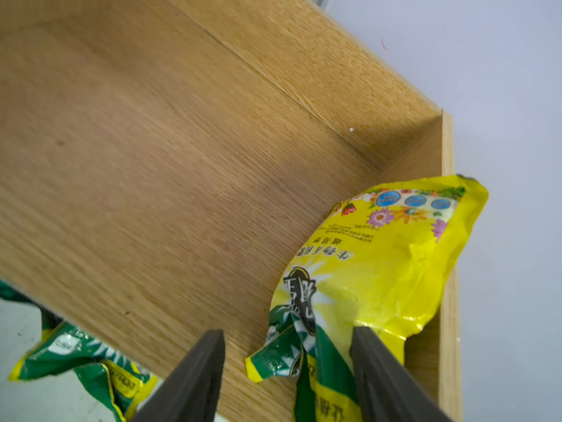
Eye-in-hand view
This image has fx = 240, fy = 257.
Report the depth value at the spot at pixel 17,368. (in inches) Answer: 7.2
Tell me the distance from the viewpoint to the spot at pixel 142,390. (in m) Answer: 0.202
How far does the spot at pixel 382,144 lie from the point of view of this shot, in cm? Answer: 25.4
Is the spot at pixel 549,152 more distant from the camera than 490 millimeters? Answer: No
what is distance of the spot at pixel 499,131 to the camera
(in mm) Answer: 240
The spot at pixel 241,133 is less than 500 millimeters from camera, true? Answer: Yes
